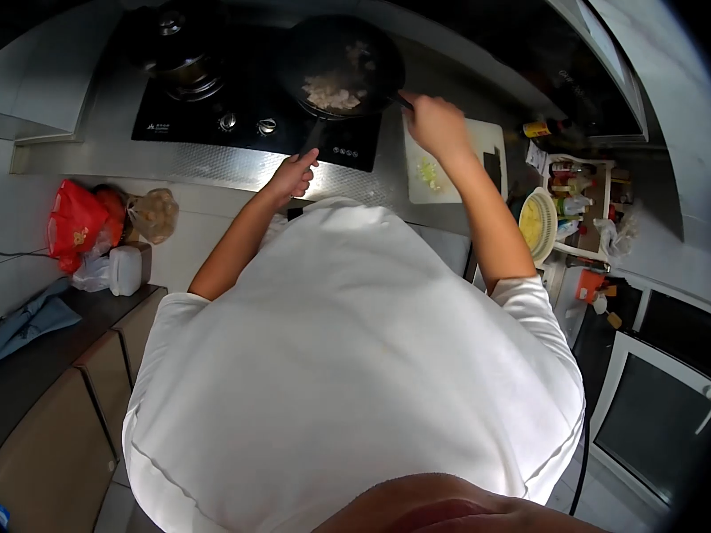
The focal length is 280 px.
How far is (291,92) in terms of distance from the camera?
573 millimetres

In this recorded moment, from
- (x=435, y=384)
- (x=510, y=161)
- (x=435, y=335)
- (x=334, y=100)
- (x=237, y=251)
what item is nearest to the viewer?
(x=435, y=384)

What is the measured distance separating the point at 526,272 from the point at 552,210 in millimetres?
700

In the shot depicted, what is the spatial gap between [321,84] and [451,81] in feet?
1.417

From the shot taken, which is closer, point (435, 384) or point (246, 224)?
point (435, 384)

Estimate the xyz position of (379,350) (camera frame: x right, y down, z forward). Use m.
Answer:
(0.021, 0.073, 0.229)

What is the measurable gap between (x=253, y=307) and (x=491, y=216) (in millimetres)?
340

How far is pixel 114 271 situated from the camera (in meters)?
0.931

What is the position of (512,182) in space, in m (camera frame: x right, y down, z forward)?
(0.589, -0.306, 0.864)

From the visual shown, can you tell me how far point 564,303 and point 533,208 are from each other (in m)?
0.496

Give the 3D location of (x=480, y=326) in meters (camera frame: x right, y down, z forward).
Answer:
(0.124, 0.058, 0.246)

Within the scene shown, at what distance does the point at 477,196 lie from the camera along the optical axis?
1.188 ft

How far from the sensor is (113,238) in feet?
3.058

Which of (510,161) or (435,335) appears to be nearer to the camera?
(435,335)

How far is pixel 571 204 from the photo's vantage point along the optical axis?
0.800m

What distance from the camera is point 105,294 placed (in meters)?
0.952

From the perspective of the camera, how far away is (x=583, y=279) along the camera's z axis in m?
0.934

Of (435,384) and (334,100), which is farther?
(334,100)

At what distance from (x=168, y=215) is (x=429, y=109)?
135.4cm

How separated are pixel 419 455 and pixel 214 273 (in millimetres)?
383

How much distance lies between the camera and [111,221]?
931 mm

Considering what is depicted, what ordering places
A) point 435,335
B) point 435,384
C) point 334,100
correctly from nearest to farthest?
point 435,384 < point 435,335 < point 334,100

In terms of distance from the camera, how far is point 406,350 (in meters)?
0.228
